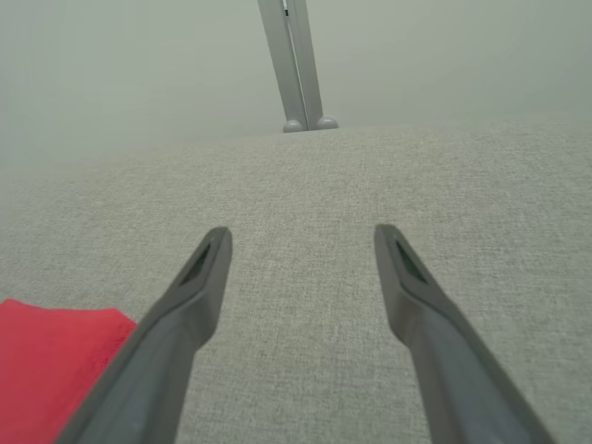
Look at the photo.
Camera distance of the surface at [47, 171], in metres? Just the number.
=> 0.411
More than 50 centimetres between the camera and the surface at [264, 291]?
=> no
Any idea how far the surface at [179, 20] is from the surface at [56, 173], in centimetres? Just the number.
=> 35.4
